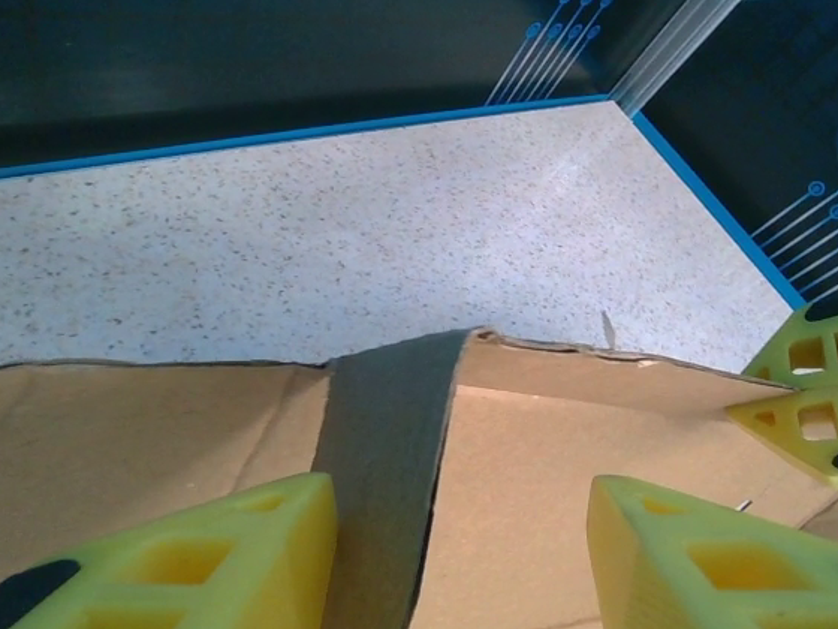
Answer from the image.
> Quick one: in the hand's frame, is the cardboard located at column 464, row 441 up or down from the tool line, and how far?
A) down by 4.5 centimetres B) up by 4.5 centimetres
A
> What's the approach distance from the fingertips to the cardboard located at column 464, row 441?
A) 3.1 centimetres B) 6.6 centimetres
B
